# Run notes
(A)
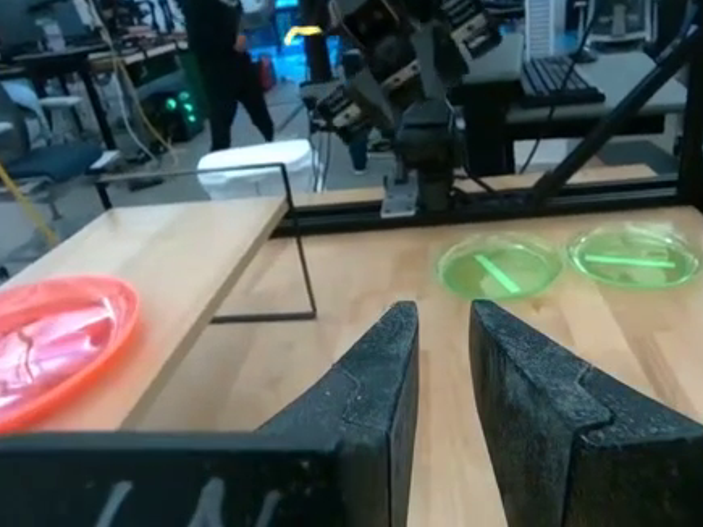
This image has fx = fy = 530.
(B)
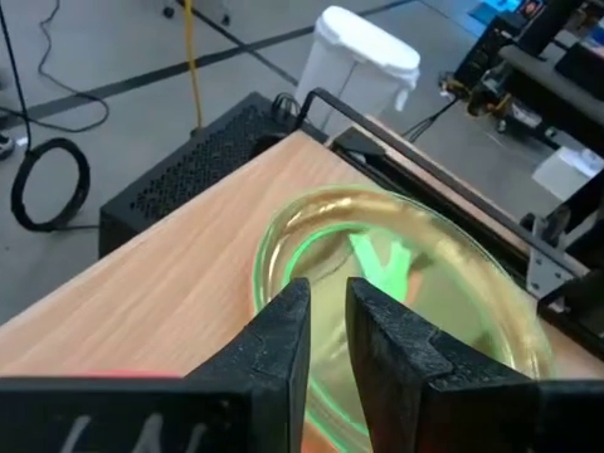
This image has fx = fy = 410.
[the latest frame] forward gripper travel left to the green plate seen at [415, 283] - 9.5 centimetres
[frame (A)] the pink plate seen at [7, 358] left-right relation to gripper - Left
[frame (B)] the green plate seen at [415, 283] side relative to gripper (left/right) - Right
